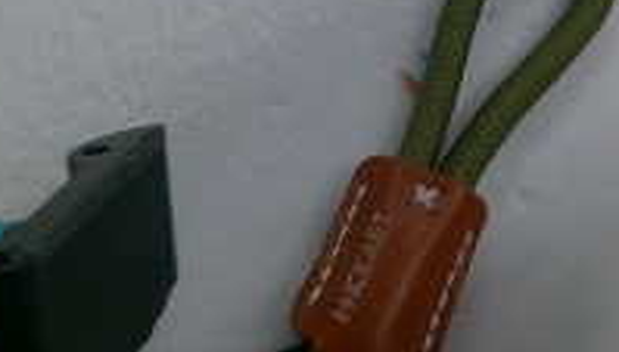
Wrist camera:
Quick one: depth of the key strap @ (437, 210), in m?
Maybe 0.111 metres.

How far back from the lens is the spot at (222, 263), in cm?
The camera is 12.2 centimetres from the spot at (222, 263).

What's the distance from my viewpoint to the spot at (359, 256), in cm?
Estimated at 11.1 centimetres.

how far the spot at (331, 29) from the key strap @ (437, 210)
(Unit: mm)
Estimated: 43 millimetres.

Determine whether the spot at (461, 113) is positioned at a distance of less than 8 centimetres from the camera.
No.

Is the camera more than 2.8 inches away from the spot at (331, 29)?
Yes.

